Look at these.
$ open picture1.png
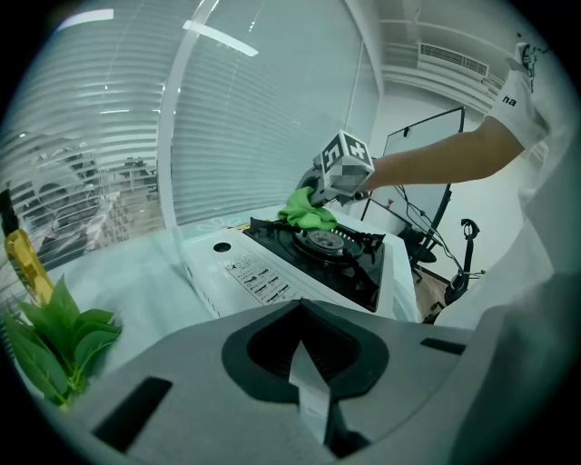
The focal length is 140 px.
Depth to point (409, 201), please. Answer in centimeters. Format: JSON {"estimate_cm": 89.7}
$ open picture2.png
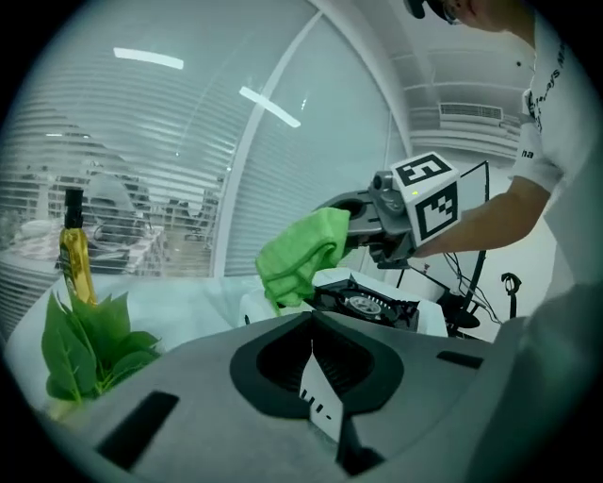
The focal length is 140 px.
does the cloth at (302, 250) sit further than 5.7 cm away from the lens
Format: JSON {"estimate": true}
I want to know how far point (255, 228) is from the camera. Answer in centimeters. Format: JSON {"estimate_cm": 48.5}
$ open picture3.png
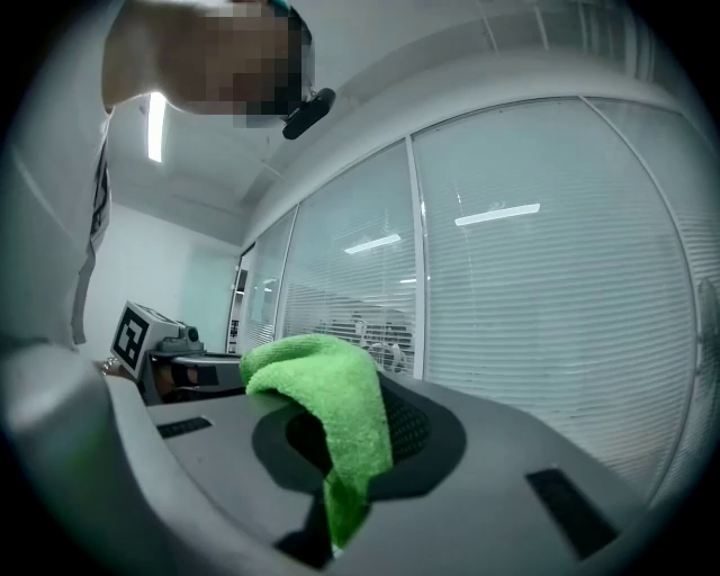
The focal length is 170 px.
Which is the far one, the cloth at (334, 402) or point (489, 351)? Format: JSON {"estimate": "point (489, 351)"}
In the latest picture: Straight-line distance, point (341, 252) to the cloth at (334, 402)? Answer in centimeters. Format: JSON {"estimate_cm": 91.0}
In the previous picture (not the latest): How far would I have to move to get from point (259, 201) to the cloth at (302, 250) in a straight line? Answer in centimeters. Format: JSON {"estimate_cm": 38.9}
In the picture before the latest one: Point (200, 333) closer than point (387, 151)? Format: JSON {"estimate": true}
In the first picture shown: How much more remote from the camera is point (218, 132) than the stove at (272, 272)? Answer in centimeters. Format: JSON {"estimate_cm": 18.4}
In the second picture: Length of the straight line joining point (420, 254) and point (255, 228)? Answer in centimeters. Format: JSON {"estimate_cm": 46.7}
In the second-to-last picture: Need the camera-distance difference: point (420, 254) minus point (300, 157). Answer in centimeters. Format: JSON {"estimate_cm": -35.9}
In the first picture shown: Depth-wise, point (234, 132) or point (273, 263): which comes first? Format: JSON {"estimate": "point (273, 263)"}
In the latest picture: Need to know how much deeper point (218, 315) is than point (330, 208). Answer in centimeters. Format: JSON {"estimate_cm": 129.1}
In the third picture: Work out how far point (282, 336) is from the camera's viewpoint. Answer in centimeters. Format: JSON {"estimate_cm": 115.3}
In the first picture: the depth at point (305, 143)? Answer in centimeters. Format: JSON {"estimate_cm": 65.7}
